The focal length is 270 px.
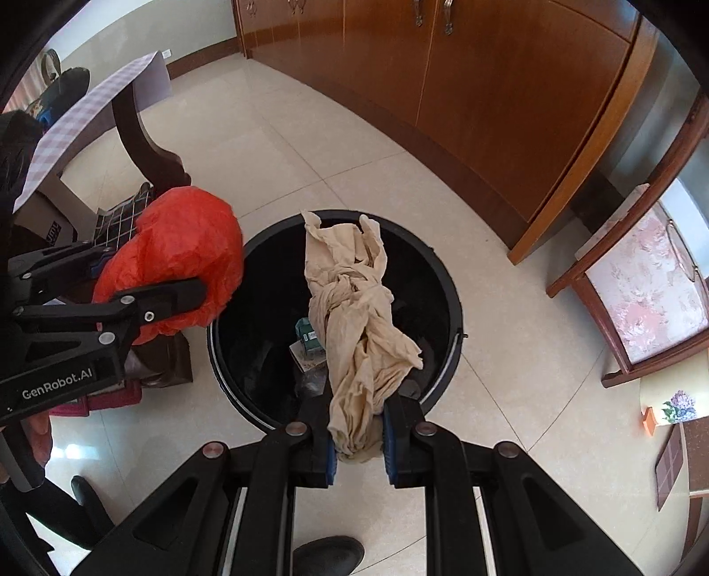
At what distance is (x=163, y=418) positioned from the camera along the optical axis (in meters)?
0.407

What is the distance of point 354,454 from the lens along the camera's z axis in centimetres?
8.8

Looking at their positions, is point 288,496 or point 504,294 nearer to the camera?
point 288,496

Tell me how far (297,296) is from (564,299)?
60.7 centimetres

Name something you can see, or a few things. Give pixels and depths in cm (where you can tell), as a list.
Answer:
- black round bin (448, 284): 25.8 cm
- crumpled beige bag (354, 310): 10.7 cm
- small green box (307, 334)

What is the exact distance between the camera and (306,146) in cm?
71.4

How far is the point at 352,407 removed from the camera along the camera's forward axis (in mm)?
90

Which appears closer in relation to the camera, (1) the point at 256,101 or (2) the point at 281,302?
(2) the point at 281,302

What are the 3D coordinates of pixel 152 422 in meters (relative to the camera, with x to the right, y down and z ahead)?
(-0.419, 0.239, 0.401)

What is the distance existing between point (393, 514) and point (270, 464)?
444 millimetres

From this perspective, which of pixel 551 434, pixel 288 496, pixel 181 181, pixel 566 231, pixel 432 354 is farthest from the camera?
pixel 566 231

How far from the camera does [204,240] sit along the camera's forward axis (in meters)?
0.112

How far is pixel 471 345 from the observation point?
0.481 meters

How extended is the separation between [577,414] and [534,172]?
0.515 metres

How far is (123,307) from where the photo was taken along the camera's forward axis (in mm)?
77

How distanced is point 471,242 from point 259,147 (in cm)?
69.2

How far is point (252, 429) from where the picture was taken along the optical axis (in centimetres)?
41.5

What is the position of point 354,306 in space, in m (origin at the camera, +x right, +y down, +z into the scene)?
(-0.001, 0.001, 0.109)
